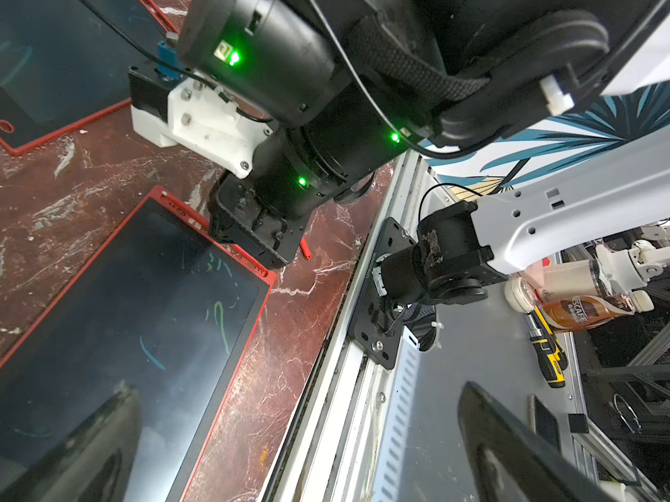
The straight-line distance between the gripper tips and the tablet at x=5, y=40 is 350 mm.
